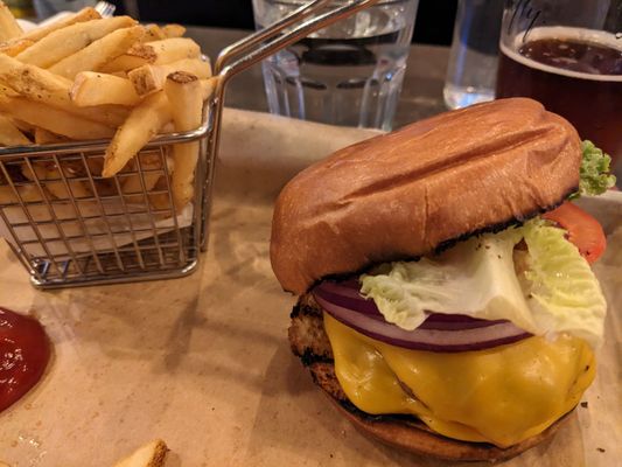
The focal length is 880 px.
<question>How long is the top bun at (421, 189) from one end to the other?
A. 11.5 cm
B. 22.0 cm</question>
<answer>A</answer>
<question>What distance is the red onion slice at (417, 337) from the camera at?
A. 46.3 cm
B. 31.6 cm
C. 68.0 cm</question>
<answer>B</answer>
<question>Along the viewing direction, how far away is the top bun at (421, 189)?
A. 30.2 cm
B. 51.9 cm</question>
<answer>A</answer>
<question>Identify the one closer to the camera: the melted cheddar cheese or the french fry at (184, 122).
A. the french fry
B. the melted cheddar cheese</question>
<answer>B</answer>
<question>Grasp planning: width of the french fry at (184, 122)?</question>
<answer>1.1 cm.</answer>
